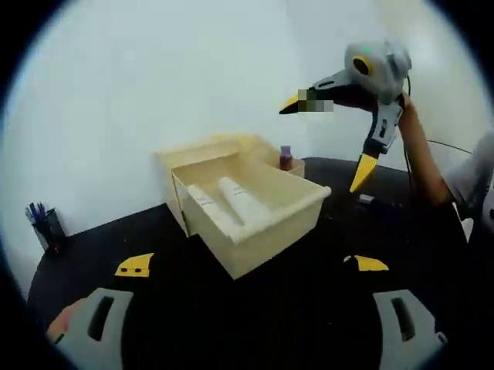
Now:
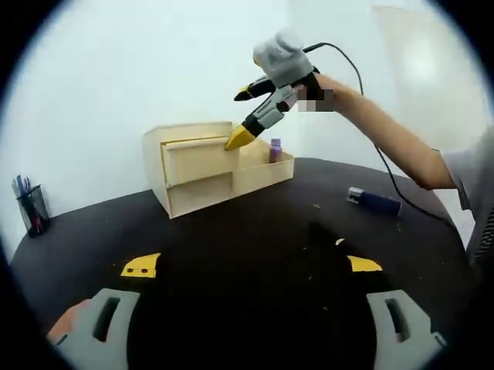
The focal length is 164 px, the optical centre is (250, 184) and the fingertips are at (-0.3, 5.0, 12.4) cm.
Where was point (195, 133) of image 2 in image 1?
[204, 155]
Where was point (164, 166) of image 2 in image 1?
[175, 189]
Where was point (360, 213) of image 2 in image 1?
[370, 222]
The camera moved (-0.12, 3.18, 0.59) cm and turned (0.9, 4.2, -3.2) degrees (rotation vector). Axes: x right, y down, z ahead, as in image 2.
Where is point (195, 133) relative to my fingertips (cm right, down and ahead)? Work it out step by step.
Match in image 1: (204, 155)
Lens distortion: too large to triangulate
Estimated depth ≈ 23.8 cm
Right of the camera ≈ -8.6 cm
Down from the camera ≈ -8.0 cm
Offset = (right, down, depth) - fingertips = (-8.6, -8.0, 23.8) - (-0.3, 5.0, 12.4) = (-8.3, -13.0, 11.4) cm
Is that point where the fingertips would close? no
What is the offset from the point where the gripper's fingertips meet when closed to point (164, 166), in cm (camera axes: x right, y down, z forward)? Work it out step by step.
Match in image 1: (175, 189)
Lens distortion: too large to triangulate
Estimated depth ≈ 21.3 cm
Right of the camera ≈ -12.6 cm
Down from the camera ≈ -2.7 cm
Offset = (right, down, depth) - fingertips = (-12.6, -2.7, 21.3) - (-0.3, 5.0, 12.4) = (-12.3, -7.7, 8.9) cm
Is that point where the fingertips would close? no
